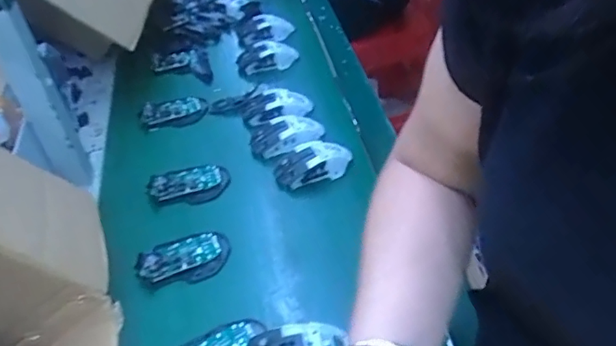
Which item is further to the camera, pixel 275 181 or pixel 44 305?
pixel 275 181

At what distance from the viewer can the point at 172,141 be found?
879mm

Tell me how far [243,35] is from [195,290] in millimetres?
595

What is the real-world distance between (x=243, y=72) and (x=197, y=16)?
0.25 m

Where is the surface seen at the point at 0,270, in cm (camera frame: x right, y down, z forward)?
(-26.6, 8.4, 47.4)

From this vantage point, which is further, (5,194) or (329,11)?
(329,11)

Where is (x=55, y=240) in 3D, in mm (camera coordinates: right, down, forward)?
(-330, 88, 715)

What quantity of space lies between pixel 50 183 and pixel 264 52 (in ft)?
1.58

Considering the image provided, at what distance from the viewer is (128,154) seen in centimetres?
81.9

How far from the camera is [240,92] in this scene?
3.129 ft

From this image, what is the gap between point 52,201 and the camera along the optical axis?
67.8 cm

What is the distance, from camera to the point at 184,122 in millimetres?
920

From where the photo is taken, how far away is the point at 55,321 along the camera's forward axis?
0.53 meters

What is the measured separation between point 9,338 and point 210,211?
0.964 ft

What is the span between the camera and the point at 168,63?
104.7 cm

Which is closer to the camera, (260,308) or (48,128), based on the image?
(260,308)

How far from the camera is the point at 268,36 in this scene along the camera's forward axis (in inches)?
41.23

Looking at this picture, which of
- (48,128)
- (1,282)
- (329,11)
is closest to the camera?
(1,282)

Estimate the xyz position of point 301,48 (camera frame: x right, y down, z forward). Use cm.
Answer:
(-1.2, -23.9, 103.9)

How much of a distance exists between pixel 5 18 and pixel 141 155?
26.6 cm

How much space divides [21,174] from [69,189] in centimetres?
6.2

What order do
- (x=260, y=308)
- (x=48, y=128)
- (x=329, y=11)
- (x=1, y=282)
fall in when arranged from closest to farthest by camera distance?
(x=1, y=282), (x=260, y=308), (x=48, y=128), (x=329, y=11)

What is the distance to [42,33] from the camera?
1006 millimetres
